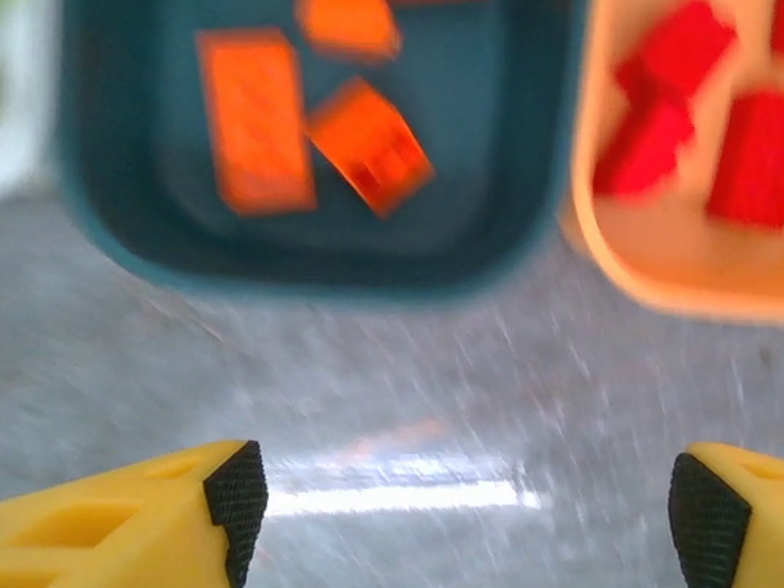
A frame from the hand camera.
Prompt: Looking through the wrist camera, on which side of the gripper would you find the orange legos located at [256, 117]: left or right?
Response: left

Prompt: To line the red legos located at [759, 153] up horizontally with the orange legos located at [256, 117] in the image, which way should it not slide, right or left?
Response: right

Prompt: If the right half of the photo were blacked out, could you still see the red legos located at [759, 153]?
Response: no

